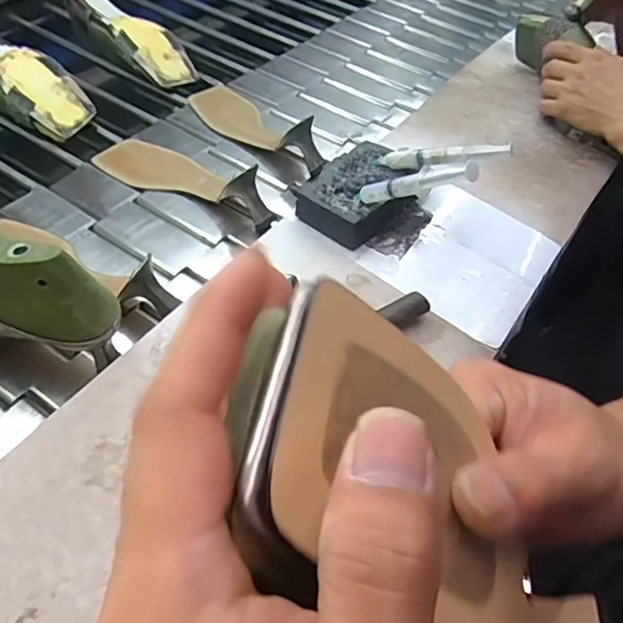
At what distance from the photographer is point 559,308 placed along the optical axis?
80.0 cm

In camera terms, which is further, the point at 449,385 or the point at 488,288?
the point at 488,288

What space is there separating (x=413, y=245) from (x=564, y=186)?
22.9 centimetres

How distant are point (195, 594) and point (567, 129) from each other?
75.1 cm

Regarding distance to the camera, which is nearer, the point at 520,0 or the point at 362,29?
the point at 362,29

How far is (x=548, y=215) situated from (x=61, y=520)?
1.779 feet

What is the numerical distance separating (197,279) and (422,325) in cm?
25.0

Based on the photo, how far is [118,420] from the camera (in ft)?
1.305

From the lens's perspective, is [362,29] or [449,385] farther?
[362,29]

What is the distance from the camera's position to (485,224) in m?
0.562

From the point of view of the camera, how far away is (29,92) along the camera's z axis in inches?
28.13

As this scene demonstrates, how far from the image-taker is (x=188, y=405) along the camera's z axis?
11.1 cm

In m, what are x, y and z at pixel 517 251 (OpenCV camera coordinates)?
(0.216, -0.060, 0.540)

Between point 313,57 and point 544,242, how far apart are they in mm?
557

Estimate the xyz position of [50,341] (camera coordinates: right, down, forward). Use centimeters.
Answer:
(-20.1, 2.6, 42.3)

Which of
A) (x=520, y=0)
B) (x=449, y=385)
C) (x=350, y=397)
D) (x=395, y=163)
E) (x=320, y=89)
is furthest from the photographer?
(x=520, y=0)

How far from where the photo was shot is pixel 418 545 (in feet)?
0.301

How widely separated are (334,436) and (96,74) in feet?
3.027

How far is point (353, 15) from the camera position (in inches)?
41.40

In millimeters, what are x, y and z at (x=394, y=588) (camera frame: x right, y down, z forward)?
(15, 49, 88)

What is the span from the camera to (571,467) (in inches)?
6.58

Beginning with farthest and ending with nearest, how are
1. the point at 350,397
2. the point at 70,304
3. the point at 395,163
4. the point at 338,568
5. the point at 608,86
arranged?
the point at 608,86, the point at 395,163, the point at 70,304, the point at 350,397, the point at 338,568

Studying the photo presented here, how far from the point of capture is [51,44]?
912mm
